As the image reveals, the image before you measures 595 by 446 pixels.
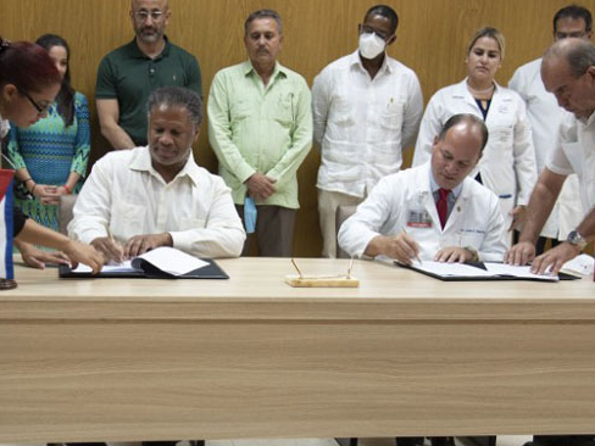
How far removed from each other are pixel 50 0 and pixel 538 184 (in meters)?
2.85

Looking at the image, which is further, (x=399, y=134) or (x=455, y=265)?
(x=399, y=134)

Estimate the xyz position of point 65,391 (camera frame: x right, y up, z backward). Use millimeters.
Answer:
(-593, -431, -2203)

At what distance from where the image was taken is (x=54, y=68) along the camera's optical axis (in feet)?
7.77

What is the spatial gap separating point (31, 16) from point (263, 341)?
3076 mm

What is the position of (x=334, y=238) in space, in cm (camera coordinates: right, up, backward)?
(20, -8, -455)

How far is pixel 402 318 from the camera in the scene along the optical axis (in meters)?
2.38

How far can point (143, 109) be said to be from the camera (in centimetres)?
435

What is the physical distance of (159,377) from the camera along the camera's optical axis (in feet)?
7.41

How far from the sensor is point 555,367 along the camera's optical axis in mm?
2493

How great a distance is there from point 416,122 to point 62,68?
188 centimetres

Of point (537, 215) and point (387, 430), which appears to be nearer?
point (387, 430)

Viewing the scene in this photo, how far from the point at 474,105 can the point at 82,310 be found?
275 centimetres

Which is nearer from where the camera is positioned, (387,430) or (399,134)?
(387,430)

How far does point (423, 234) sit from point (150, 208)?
103 cm

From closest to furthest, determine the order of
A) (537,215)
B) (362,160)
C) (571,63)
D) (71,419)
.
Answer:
1. (71,419)
2. (571,63)
3. (537,215)
4. (362,160)

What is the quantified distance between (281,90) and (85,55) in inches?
45.5

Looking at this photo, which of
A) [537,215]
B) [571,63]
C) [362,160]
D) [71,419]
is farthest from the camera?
[362,160]

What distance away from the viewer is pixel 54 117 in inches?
168

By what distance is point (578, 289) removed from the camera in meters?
2.64

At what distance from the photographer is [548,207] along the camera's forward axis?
333 cm

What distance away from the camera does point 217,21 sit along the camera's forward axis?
190 inches

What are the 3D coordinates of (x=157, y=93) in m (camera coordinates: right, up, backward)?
(-0.48, 0.44, -2.92)
